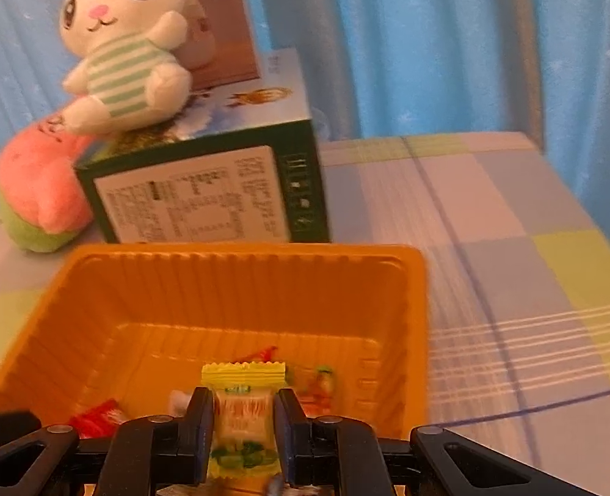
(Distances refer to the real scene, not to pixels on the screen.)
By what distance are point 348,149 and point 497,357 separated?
344mm

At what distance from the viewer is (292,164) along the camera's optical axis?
0.35 m

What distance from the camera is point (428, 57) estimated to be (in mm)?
618

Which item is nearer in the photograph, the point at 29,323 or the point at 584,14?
the point at 29,323

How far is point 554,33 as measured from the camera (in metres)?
0.50

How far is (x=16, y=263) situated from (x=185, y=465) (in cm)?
50.4

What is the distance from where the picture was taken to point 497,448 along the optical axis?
0.24 meters

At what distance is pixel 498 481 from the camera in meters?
0.07

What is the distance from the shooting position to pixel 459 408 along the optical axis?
10.70 inches

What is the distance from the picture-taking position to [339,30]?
0.54 metres

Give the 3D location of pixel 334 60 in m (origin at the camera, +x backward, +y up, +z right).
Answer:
(-0.557, 0.241, 0.043)

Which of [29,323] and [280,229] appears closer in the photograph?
[29,323]

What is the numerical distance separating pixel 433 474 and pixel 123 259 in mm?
306

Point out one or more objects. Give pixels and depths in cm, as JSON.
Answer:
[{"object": "yellow-green candy", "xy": [242, 416], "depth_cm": 13.4}, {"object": "tray", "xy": [245, 253], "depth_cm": 30.8}]

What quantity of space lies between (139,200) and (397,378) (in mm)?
253

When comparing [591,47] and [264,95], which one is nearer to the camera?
[264,95]

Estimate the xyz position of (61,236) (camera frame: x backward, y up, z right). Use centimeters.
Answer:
(-45.4, 1.7, -26.6)

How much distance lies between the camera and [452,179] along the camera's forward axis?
0.48 metres
